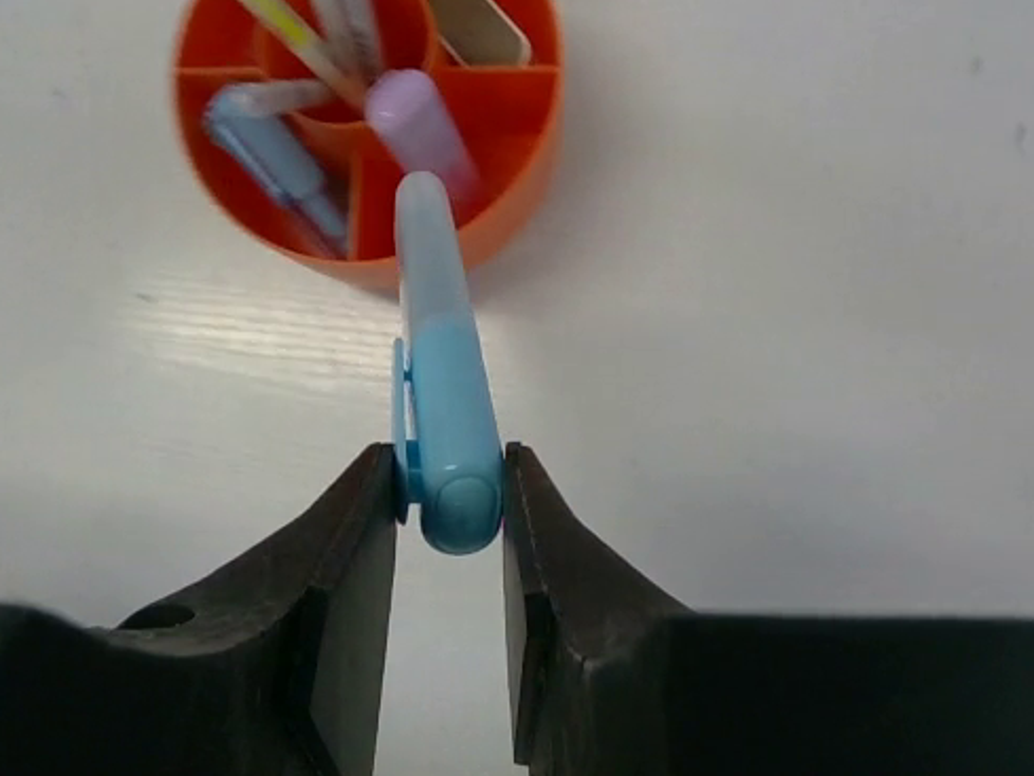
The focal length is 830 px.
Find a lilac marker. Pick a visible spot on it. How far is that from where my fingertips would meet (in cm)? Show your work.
Where the fingertips would meet: at (448, 466), depth ≈ 14.9 cm
Lilac marker: at (415, 123), depth ≈ 26.0 cm
Ahead = object depth − fingertip depth = 26.0 − 14.9 = 11.1 cm
Right of the fingertips ≈ -1.5 cm
Down from the fingertips ≈ -9.3 cm
Distance = √(ahead² + right² + down²) = √(11.1² + (-1.5)² + (-9.3)²) = 14.6 cm
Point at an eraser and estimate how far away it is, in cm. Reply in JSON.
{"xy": [474, 11], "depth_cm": 33.5}
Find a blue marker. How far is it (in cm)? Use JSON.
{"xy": [273, 165], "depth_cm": 31.7}
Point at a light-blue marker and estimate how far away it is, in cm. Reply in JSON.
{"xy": [449, 356], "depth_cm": 15.8}
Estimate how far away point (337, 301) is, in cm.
39.8
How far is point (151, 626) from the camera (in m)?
0.070
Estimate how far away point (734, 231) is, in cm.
38.4
